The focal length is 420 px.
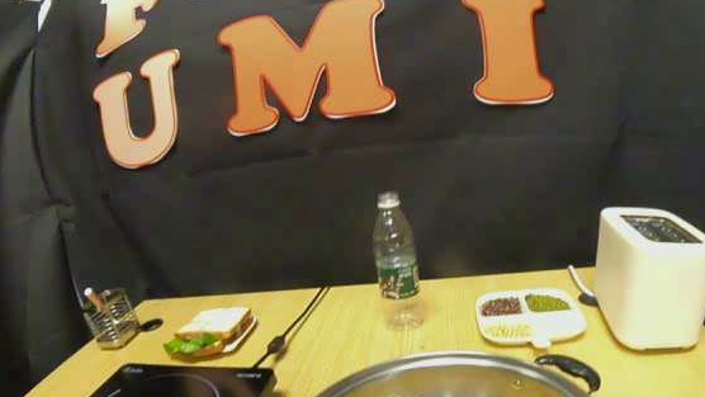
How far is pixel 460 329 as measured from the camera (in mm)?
558

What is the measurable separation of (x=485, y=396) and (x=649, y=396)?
0.623 ft

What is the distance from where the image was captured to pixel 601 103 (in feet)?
2.32

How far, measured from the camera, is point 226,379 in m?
0.43

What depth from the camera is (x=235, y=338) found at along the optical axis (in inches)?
23.89

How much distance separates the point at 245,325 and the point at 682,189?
933mm

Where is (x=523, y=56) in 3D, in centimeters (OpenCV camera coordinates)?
(32.3, -34.8, 73.5)

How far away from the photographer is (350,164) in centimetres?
83.6

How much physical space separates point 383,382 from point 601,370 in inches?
10.34

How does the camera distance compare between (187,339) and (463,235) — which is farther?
(463,235)

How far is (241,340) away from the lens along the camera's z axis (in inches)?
23.99

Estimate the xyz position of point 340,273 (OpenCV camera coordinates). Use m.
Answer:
(-0.028, 0.184, 0.879)

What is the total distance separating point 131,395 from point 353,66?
74.3 centimetres

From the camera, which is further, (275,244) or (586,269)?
(275,244)

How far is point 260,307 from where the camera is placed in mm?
764

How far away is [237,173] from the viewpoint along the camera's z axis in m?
0.87

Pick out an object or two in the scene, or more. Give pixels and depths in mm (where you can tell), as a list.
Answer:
- small glass holder [110,317]
- water bottle [396,260]
- divided dish [530,315]: 525 mm
- sandwich [208,327]: 596 mm
- white toaster [656,277]: 360 mm

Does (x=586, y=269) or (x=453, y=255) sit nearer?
(x=586, y=269)
